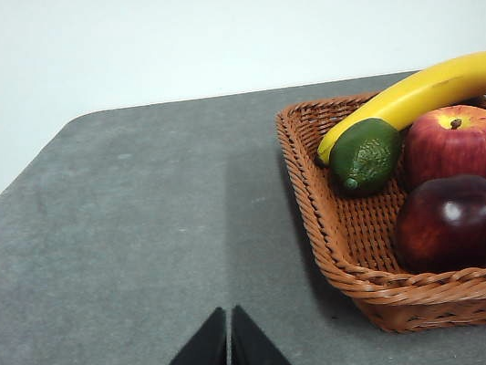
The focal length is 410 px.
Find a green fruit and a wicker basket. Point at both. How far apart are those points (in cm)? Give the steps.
Green fruit: at (365, 154), depth ≈ 33.7 cm
Wicker basket: at (348, 230), depth ≈ 32.8 cm
Offset in the image plane ≈ 6.3 cm
Depth offset = 33.7 − 32.8 = 0.9 cm
Total distance = √(offset in the image plane² + depth offset²) = √(6.3² + 0.9²) = 6.4 cm
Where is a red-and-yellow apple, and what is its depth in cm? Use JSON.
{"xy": [454, 140], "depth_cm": 30.2}
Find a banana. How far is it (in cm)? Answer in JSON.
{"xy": [479, 73], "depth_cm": 35.9}
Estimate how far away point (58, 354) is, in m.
0.273
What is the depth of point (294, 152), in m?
0.343
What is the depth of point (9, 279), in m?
0.347
